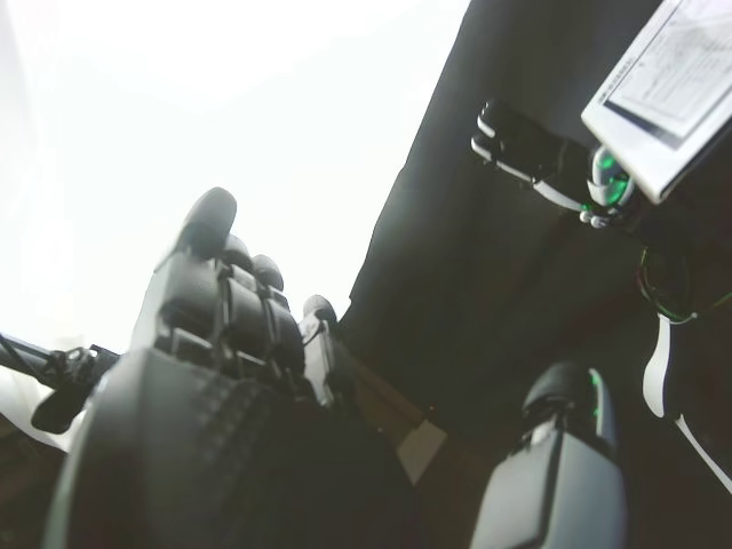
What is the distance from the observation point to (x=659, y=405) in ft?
2.049

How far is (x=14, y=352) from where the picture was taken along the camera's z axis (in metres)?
0.276
